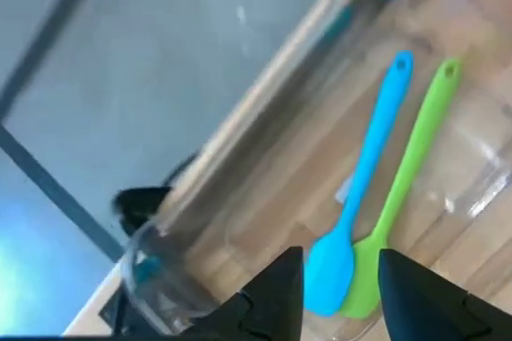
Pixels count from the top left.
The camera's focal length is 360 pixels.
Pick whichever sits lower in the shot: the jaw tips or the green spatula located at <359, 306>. The green spatula located at <359, 306>
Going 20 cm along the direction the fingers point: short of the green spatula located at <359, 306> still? No
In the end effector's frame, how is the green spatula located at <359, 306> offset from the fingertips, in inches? Right: 1.1 in; down: 4.7 in; forward: 5.5 in
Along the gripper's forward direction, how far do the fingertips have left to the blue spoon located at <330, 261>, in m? 0.147 m
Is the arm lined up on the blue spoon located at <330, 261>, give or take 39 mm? No
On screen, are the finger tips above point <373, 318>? Yes
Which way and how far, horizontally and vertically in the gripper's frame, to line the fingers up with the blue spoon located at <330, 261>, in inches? Right: 0.2 in; down: 3.3 in
